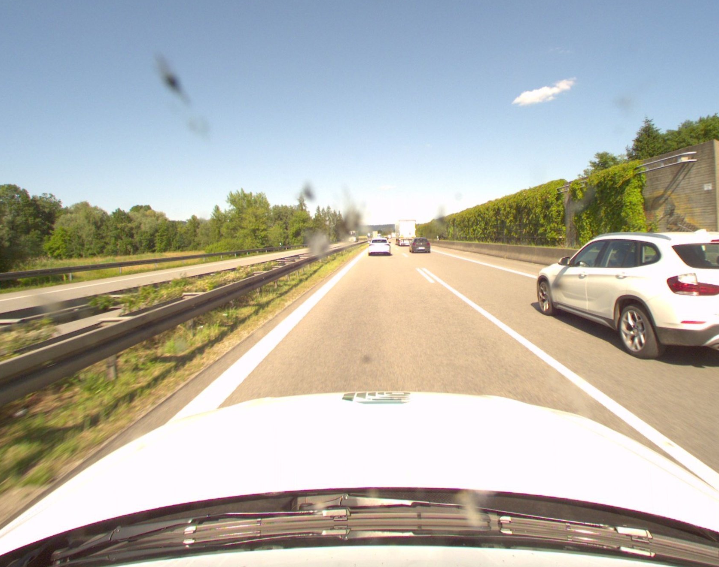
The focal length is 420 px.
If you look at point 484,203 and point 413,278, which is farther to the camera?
point 484,203

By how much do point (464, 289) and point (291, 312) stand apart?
16.9 ft

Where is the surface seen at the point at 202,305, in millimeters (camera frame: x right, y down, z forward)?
(-2297, 294, 6287)

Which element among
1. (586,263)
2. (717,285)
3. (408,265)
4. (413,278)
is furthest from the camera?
(408,265)

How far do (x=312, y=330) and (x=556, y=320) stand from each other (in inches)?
164

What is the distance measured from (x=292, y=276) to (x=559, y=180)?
16639mm

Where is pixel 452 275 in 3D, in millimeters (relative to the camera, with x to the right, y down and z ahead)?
(3545, -343, 15570)

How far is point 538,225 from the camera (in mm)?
26744

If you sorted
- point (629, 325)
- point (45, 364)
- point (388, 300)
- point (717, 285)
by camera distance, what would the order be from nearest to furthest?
1. point (45, 364)
2. point (717, 285)
3. point (629, 325)
4. point (388, 300)

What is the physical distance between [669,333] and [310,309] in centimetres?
618

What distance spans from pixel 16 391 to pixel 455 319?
5998mm

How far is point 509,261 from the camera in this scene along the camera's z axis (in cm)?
2296

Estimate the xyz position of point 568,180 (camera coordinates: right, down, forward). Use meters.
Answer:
(11.94, -5.80, 22.77)

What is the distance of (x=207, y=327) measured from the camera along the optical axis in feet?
22.4

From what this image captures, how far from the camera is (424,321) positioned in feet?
24.0

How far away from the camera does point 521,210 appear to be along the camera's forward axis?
1173 inches

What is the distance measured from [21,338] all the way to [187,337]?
247 centimetres

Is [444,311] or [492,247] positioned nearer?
[444,311]

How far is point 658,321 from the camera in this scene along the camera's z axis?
469 cm

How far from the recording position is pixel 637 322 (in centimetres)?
505

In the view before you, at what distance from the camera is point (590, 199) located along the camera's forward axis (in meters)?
19.8

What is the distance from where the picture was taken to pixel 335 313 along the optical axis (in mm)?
8291

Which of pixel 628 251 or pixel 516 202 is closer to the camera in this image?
pixel 628 251
